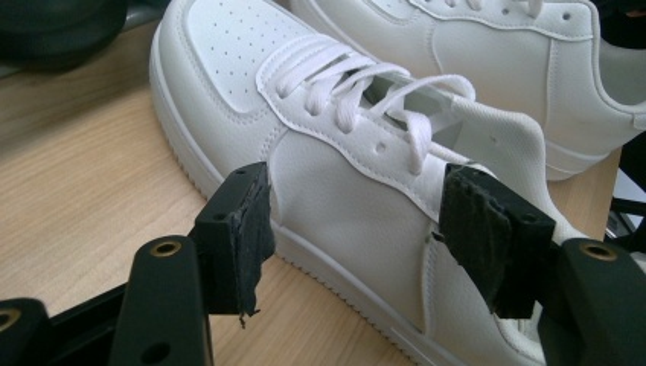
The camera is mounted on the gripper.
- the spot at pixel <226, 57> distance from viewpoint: 15 centimeters
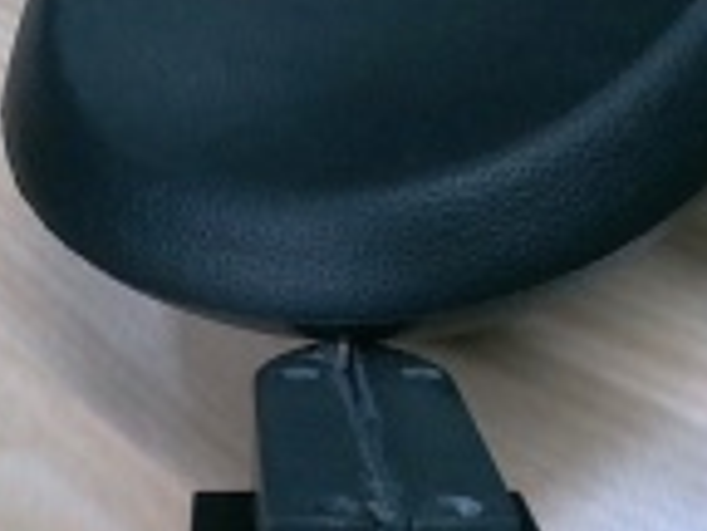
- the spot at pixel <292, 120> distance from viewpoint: 11 centimeters
